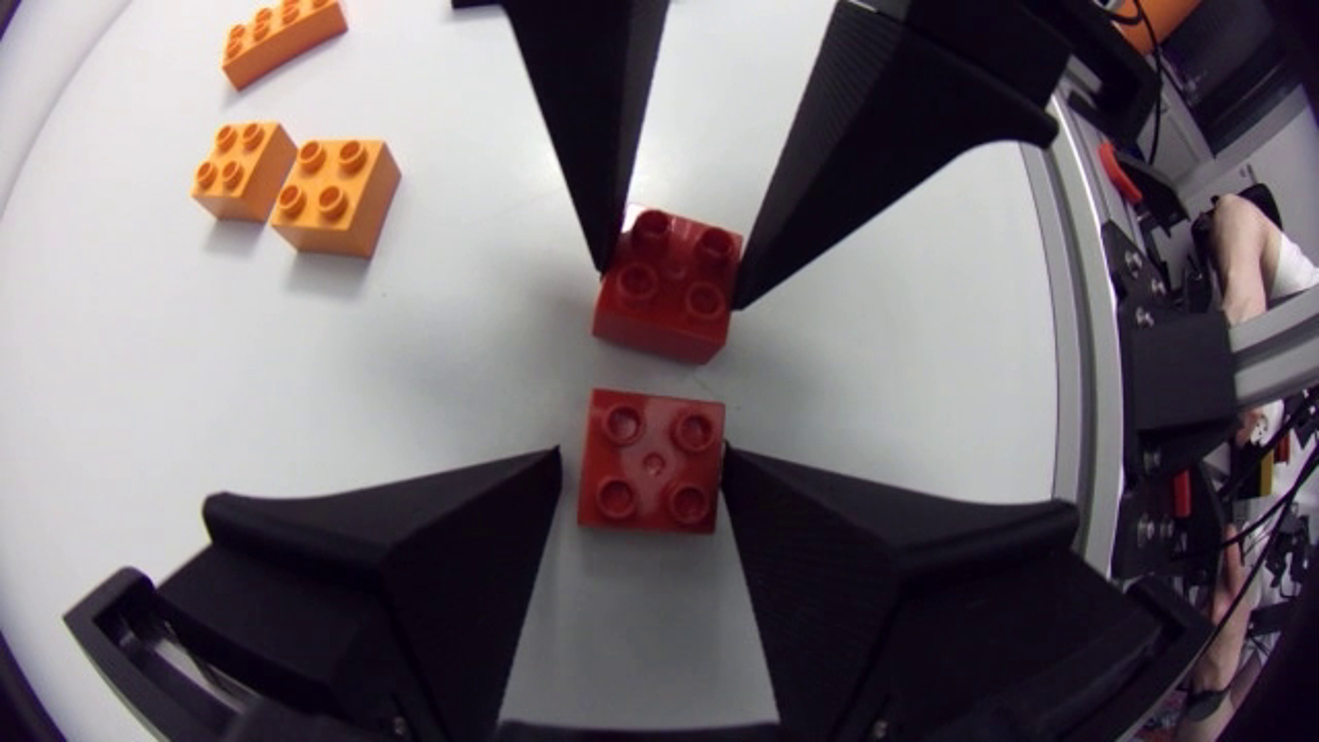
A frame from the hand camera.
1. Stitching this image onto the left end of a panorama, would the orange brick at (341, 184) sit nearer the stitch line than the far edge?
No
2. If the image is covered over from the bottom upward, is the square red plastic brick at (652, 456) hidden before the orange brick at (341, 184)?
Yes
3. If a vertical line swept across the image from left to right, which would it hit last: the orange brick at (341, 184) or the square red plastic brick at (652, 456)?
The square red plastic brick
